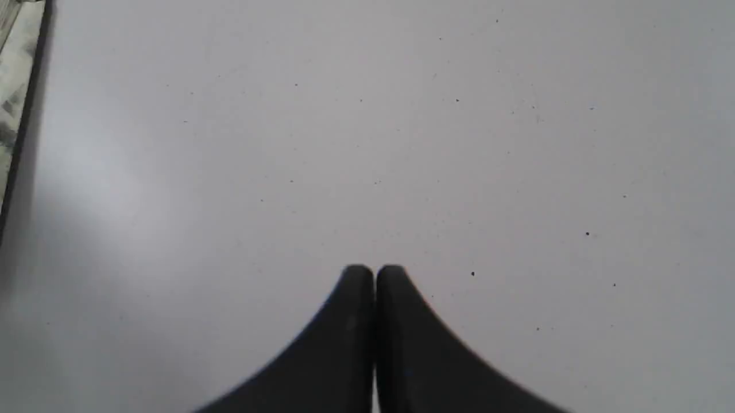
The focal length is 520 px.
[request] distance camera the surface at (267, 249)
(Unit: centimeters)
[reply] 29.5
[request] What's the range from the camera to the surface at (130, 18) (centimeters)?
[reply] 35.9
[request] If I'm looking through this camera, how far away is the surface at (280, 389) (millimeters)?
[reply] 66
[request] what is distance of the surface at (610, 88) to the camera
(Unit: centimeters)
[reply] 32.2
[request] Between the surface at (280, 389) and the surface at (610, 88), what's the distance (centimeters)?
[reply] 31.1
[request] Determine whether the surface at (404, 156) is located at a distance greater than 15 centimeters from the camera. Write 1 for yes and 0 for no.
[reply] 1
